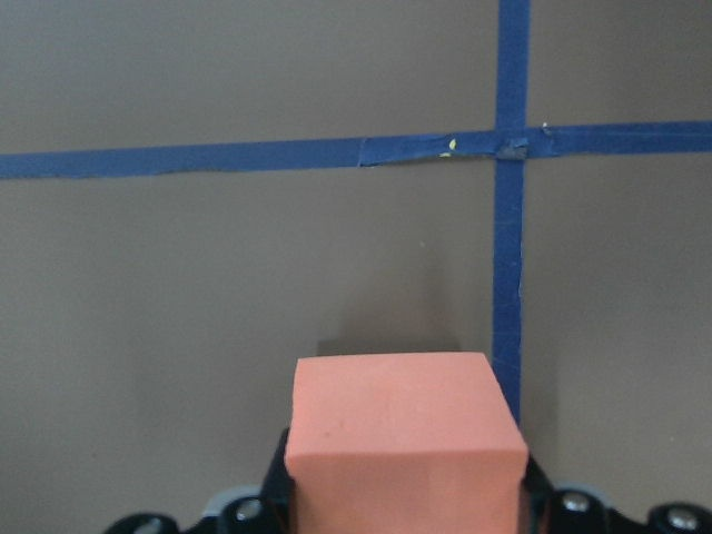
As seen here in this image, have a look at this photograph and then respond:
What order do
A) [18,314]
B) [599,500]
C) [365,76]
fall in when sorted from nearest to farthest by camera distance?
[599,500] < [365,76] < [18,314]

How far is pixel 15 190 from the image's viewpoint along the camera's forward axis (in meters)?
0.191

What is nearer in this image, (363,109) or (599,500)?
(599,500)

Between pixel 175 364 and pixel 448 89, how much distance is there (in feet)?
0.457

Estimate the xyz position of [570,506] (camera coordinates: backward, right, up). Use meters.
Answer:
(-0.108, 0.045, -0.050)

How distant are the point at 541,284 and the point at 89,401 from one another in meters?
0.174

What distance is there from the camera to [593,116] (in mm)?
169

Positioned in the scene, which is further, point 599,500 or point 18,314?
point 18,314

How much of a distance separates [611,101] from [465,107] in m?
0.047

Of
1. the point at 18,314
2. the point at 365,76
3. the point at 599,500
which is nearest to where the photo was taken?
the point at 599,500

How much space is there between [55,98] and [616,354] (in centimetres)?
21.8

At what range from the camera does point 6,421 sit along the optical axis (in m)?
0.204

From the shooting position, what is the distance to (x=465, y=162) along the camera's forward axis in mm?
175

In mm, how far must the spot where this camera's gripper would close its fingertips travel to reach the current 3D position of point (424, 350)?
39

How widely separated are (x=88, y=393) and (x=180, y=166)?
0.095 m

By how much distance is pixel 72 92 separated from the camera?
18.5 cm

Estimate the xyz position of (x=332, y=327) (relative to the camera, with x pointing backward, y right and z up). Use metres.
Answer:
(-0.186, -0.009, -0.021)

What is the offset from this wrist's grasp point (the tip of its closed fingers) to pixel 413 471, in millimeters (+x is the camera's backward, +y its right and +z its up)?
(36, 1, 9)

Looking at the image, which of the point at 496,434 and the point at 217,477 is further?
the point at 217,477

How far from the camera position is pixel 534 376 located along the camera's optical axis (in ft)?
0.596

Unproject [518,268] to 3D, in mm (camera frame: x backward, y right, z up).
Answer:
(-178, 56, 0)

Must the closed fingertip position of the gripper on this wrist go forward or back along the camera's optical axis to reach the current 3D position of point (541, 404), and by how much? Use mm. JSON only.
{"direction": "forward", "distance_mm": 22}

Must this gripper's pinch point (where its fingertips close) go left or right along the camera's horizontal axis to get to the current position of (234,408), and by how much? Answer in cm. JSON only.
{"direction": "left", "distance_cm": 5.8}

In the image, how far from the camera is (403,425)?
13.3cm

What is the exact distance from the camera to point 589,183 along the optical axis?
17.2 centimetres

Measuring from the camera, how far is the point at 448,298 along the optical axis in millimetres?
181

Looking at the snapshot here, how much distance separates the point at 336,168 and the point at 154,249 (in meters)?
0.073
